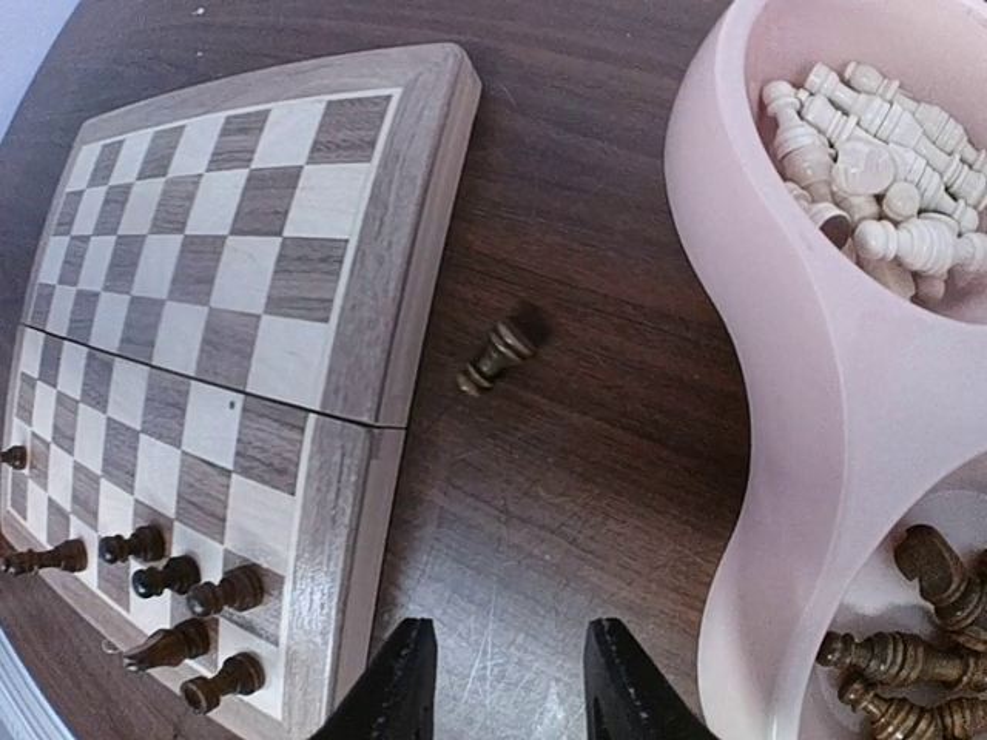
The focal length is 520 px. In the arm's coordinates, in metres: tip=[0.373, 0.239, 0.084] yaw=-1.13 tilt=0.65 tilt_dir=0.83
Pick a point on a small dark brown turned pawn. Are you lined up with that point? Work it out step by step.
Small dark brown turned pawn: pixel (241, 674)
Spot straight below the gripper: (570, 571)
Error right in the image ≈ -0.114 m
Error up in the image ≈ -0.045 m
Image right, in the arm's axes = (cos(yaw), sin(yaw)) = (cos(-1.13), sin(-1.13)) = (0.427, -0.904)
Image up, in the arm's axes = (-sin(yaw), cos(yaw)) = (0.904, 0.427)
Move = error right × image right + error up × image up = -0.114 × (0.427, -0.904) + (-0.045) × (0.904, 0.427) = (-0.089, 0.084) m
Target = tip + move = (0.373, 0.239) + (-0.089, 0.084) = (0.284, 0.323) m
Distance to move = √((-0.089)² + 0.084²) = 0.122 m
Lined up (within 0.02 m)? 0.122 ≥ 0.02, so no
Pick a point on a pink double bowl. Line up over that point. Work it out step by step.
Pink double bowl: pixel (865, 381)
Spot straight below the gripper: (570, 571)
Error right in the image ≈ 0.079 m
Error up in the image ≈ 0.050 m
Image right, in the arm's axes = (cos(yaw), sin(yaw)) = (cos(-1.13), sin(-1.13)) = (0.427, -0.904)
Image up, in the arm's axes = (-sin(yaw), cos(yaw)) = (0.904, 0.427)
Move = error right × image right + error up × image up = 0.079 × (0.427, -0.904) + 0.050 × (0.904, 0.427) = (0.079, -0.050) m
Target = tip + move = (0.373, 0.239) + (0.079, -0.050) = (0.452, 0.189) m
Distance to move = √(0.079² + (-0.050)²) = 0.093 m
Already lined up (within 0.02 m)? 0.093 ≥ 0.02, so no
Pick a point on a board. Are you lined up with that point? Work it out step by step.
Board: pixel (221, 335)
Spot straight below the gripper: (570, 571)
Error right in the image ≈ -0.124 m
Error up in the image ≈ 0.083 m
Image right, in the arm's axes = (cos(yaw), sin(yaw)) = (cos(-1.13), sin(-1.13)) = (0.427, -0.904)
Image up, in the arm's axes = (-sin(yaw), cos(yaw)) = (0.904, 0.427)
Move = error right × image right + error up × image up = -0.124 × (0.427, -0.904) + 0.083 × (0.904, 0.427) = (0.022, 0.148) m
Target = tip + move = (0.373, 0.239) + (0.022, 0.148) = (0.395, 0.387) m
Distance to move = √(0.022² + 0.148²) = 0.150 m
Lined up (within 0.02 m)? 0.150 ≥ 0.02, so no
